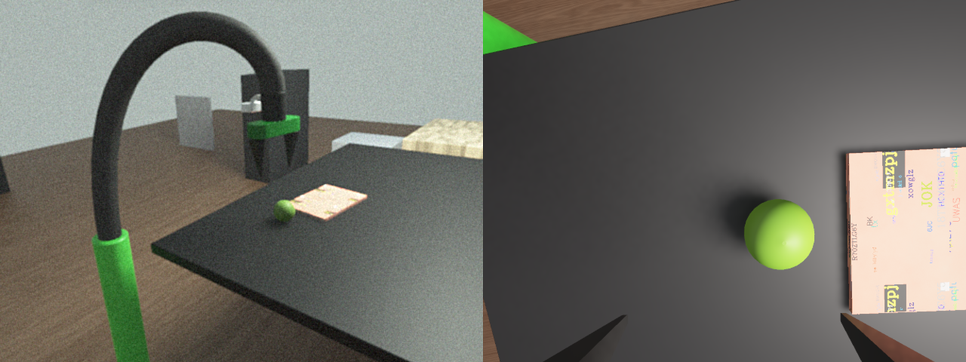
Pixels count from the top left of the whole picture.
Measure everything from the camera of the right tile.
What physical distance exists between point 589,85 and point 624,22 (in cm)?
71.0

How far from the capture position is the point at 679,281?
12.29 inches

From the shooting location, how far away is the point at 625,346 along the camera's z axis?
0.319 meters

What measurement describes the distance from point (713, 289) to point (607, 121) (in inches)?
7.54

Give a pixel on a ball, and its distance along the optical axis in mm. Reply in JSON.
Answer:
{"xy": [779, 234], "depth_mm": 246}

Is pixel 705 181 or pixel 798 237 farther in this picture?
pixel 705 181

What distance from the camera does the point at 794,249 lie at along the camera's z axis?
0.247 meters

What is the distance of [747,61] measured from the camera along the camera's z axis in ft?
0.963

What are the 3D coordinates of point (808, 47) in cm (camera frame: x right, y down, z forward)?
(7.7, -12.2, 29.1)

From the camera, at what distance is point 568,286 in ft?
1.035

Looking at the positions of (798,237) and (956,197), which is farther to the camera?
(956,197)

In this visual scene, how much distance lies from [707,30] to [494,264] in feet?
1.012

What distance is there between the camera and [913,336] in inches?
12.24

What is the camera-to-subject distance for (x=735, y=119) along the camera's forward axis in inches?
11.73

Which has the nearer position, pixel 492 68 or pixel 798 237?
pixel 798 237

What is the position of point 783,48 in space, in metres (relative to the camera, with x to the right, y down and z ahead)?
(0.054, -0.122, 0.292)

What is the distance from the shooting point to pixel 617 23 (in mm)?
894

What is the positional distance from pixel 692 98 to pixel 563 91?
0.122m
